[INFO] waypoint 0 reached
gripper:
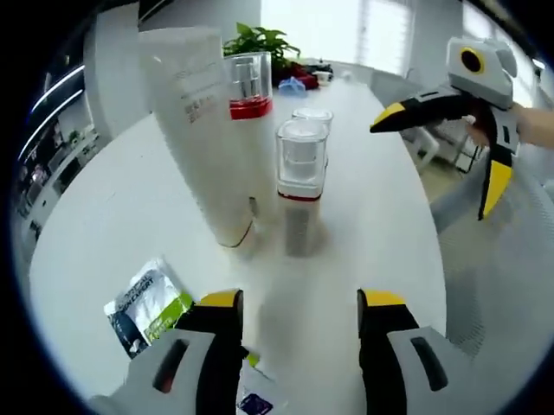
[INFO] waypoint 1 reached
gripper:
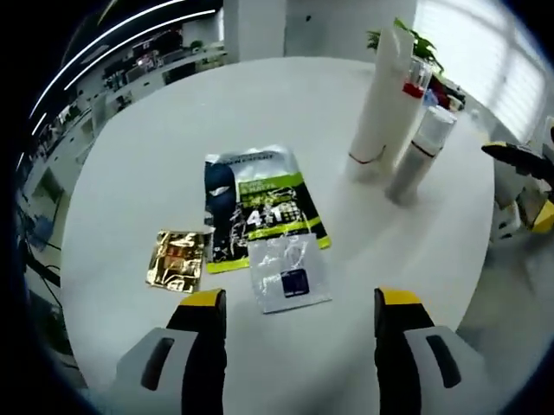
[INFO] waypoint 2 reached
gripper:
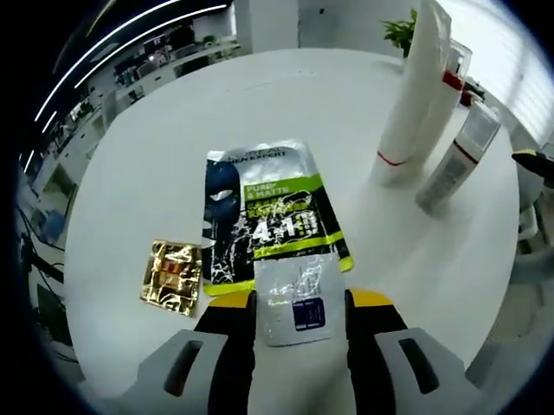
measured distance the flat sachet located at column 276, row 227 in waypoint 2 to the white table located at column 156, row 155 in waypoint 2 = 24cm.
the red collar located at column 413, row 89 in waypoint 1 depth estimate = 13cm.
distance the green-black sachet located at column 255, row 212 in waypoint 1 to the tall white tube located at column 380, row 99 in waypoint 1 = 16cm.
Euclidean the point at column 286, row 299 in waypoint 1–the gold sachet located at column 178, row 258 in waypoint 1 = 11cm.
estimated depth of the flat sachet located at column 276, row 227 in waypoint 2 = 15cm.
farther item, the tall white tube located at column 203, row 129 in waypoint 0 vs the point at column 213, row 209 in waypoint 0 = The point at column 213, row 209 in waypoint 0.
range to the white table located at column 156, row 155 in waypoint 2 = 22cm.
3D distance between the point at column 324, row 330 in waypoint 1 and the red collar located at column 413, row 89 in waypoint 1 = 25cm.
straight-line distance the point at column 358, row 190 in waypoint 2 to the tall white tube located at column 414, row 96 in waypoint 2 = 10cm.
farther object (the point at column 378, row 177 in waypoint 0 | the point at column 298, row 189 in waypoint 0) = The point at column 378, row 177 in waypoint 0.
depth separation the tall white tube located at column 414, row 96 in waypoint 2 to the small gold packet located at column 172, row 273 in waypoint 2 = 4cm.
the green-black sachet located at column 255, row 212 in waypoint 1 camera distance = 18cm.
